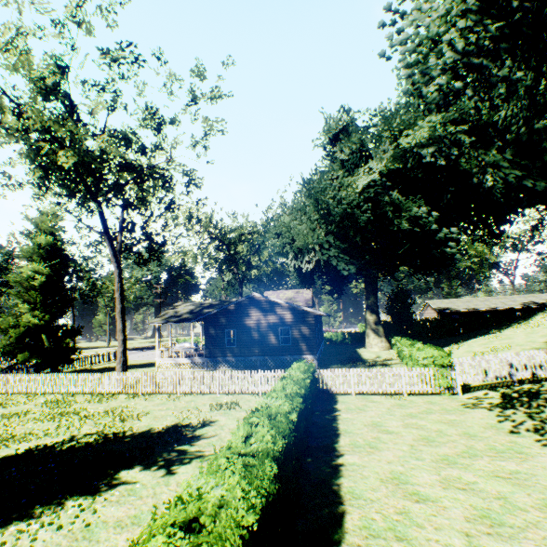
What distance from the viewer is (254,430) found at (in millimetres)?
6482

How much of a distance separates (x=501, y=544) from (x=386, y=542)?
1957mm

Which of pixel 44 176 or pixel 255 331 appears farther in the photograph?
pixel 255 331

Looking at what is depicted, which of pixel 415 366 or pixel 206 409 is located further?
pixel 415 366

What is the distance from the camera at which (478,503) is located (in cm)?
637

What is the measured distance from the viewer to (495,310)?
5376cm

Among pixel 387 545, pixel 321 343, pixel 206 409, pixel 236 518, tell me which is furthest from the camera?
pixel 321 343

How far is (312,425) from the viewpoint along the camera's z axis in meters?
11.5

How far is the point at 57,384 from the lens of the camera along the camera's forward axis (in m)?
19.1

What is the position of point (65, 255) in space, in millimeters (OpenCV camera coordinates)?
(-20576, -1741, 28906)

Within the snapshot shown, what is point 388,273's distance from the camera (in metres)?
28.5

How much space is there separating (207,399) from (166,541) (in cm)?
1382

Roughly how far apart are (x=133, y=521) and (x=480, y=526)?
274 inches

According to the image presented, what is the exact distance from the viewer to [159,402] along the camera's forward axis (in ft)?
52.6

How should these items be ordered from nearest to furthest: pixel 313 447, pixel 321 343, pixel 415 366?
pixel 313 447 < pixel 415 366 < pixel 321 343

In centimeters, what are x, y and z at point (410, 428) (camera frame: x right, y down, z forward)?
(493, 561, 1078)

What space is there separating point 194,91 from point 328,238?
17.5m

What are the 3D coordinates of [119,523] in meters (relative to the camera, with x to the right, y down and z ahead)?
(-3.27, 5.30, 6.12)

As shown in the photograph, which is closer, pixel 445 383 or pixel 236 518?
pixel 236 518

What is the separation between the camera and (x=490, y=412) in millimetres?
12123

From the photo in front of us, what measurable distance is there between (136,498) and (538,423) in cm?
1324

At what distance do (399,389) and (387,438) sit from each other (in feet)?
19.3

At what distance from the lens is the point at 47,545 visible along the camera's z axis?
5.54 m
